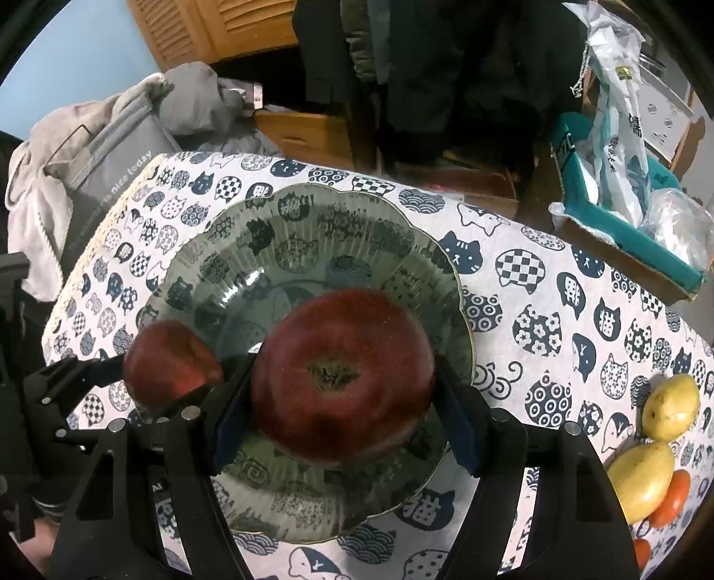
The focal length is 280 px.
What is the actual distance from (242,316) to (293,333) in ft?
0.52

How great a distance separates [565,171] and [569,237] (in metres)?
0.10

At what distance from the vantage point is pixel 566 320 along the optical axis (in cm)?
15.1

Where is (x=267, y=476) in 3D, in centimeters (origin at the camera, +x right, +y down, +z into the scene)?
(-5.7, 13.8, 16.3)

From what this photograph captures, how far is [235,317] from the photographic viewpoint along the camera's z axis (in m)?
0.23

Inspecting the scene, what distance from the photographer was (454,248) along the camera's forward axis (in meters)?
0.20

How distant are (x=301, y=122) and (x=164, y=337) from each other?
2.239ft

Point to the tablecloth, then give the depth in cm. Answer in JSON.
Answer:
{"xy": [558, 321], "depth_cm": 15.0}

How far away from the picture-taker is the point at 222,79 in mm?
598

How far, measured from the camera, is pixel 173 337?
150 millimetres

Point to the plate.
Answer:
[446, 267]

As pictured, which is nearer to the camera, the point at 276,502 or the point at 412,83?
the point at 276,502

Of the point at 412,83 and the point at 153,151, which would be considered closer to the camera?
the point at 412,83

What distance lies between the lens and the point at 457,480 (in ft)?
0.41

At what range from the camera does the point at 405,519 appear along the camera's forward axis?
12.1 cm

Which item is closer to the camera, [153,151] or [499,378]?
[499,378]

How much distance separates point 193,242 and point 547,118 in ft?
1.71

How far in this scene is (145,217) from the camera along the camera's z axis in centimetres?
30.5

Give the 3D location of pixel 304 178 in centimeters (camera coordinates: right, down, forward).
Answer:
(-4.1, -11.0, 25.8)
